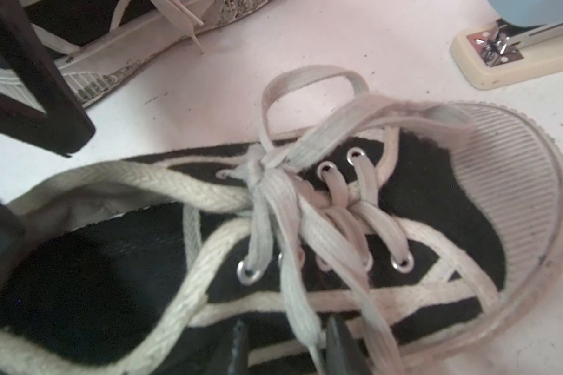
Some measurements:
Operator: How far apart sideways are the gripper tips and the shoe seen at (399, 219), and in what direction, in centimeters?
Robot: right 4.4 centimeters
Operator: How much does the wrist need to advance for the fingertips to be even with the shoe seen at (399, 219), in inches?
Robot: 1.6 inches
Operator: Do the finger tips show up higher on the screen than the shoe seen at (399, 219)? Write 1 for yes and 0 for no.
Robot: 0
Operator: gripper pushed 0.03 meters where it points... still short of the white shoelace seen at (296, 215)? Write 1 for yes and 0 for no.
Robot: 0
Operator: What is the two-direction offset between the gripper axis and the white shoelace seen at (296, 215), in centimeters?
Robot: right 0.1 centimeters, up 3.1 centimeters
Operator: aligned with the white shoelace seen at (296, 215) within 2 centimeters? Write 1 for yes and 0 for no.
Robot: 0
